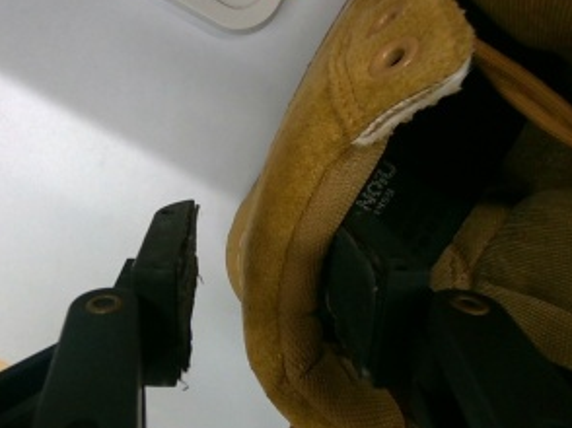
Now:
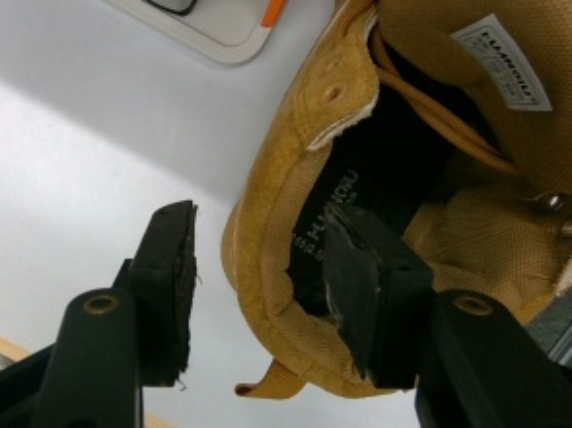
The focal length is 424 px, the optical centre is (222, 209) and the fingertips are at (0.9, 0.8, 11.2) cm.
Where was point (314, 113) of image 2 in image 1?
[364, 87]
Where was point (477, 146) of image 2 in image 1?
out of view
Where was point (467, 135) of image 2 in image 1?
[569, 119]
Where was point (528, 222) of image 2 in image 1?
out of view
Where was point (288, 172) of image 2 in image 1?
[322, 176]
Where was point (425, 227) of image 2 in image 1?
[484, 234]
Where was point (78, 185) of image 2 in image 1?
[59, 177]
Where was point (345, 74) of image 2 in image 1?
[413, 27]
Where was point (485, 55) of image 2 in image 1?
out of view
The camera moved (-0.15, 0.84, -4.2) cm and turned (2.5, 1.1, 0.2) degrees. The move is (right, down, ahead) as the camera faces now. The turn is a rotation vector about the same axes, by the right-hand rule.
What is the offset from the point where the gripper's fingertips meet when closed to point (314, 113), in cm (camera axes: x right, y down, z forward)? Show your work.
Same point in image 1: (364, 87)
Lens distortion: small
Without the rotation = (364, 87) rotated by (-2.5, -1.1, -0.2) degrees = (353, 107)
Disparity in x = 353 - 314 = 39 px
Pixels from centre = 353 - 222 = 131 px
Depth = (focal length * move right - pixels from centre * move ahead) / disparity = (424 * (-0.15) - 131 * (-4.2)) / 39 = (-63.6 - (-550.2)) / 39 = 486.6 / 39 = 12.5 cm
Right of the camera = (x - centre x) * depth / focal length = (314 - 222) * 12.5 / 424 = 2.7 cm
Down from the camera = (y - centre y) * depth / focal length = (113 - 209) * 12.5 / 424 = -2.8 cm
From the fingertips = (right, down, depth) - fingertips = (2.7, -2.8, 12.5) - (0.9, 0.8, 11.2) = (1.8, -3.6, 1.3) cm
Is that point where the fingertips would close? no
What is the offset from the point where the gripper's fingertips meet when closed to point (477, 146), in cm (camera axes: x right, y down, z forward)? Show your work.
Same point in image 1: out of view, so can't triangulate
Estimated depth ≈ 15.6 cm
Right of the camera = (x - centre x) * depth / focal length = (477 - 222) * 15.6 / 424 = 9.4 cm
Down from the camera = (y - centre y) * depth / focal length = (146 - 209) * 15.6 / 424 = -2.3 cm
From the fingertips = (right, down, depth) - fingertips = (9.4, -2.3, 15.6) - (0.9, 0.8, 11.2) = (8.5, -3.1, 4.4) cm
Is that point where the fingertips would close? no
